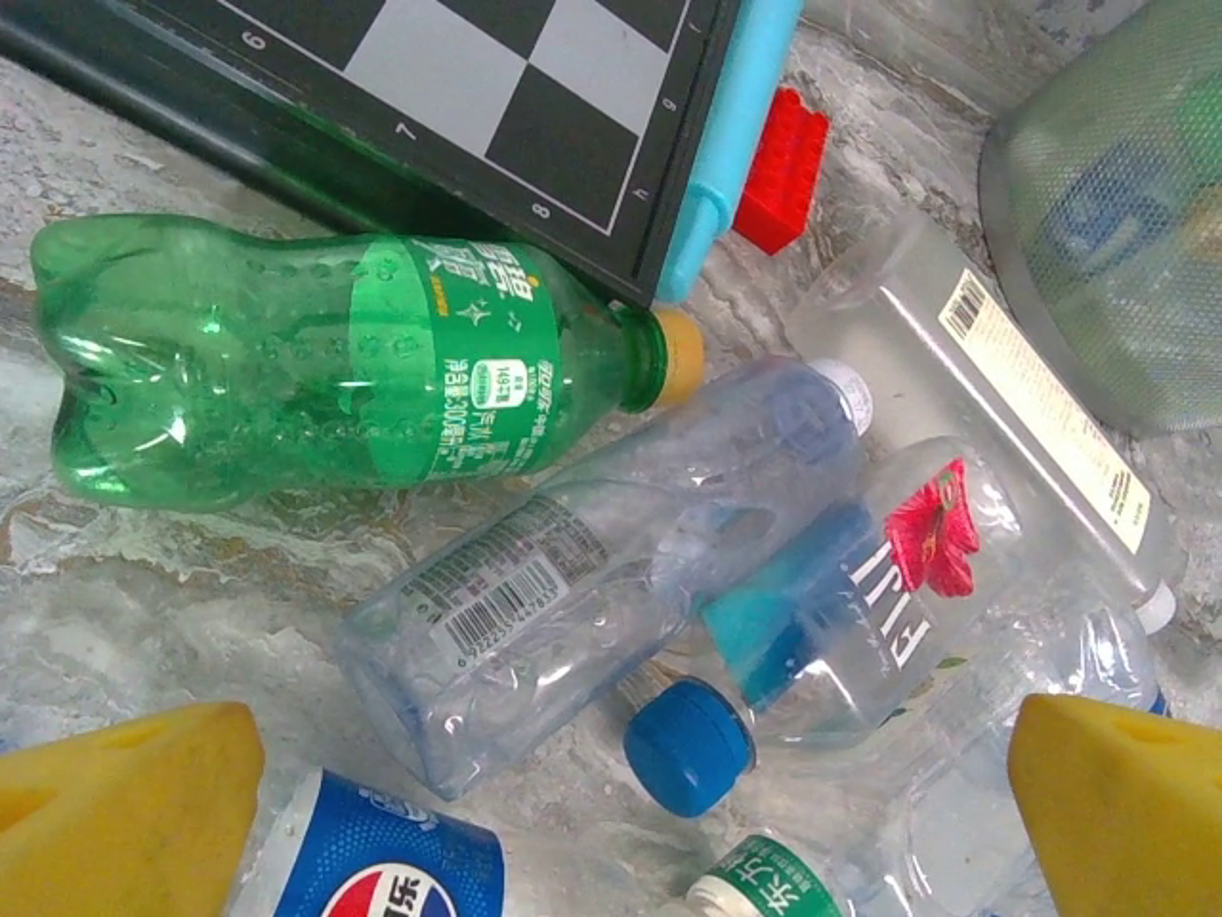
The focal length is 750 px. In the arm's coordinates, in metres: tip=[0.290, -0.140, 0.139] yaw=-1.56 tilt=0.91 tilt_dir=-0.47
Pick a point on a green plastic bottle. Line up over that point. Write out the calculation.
Green plastic bottle: at (325, 373)
Where the gripper would land: (444, 731)
Offset right in the image ≈ -0.034 m
Offset up in the image ≈ 0.067 m
Image right, in the arm's axes = (cos(yaw), sin(yaw)) = (cos(-1.56), sin(-1.56)) = (0.011, -1.000)
Image up, in the arm's axes = (-sin(yaw), cos(yaw)) = (1.000, 0.011)
Move = offset right × image right + offset up × image up = -0.034 × (0.011, -1.000) + 0.067 × (1.000, 0.011) = (0.067, 0.035) m
New position = tip + move = (0.290, -0.140) + (0.067, 0.035) = (0.357, -0.105) m
Distance to move = √(0.067² + 0.035²) = 0.076 m
Lined up to begin with (within 0.02 m)? 0.076 ≥ 0.02, so no
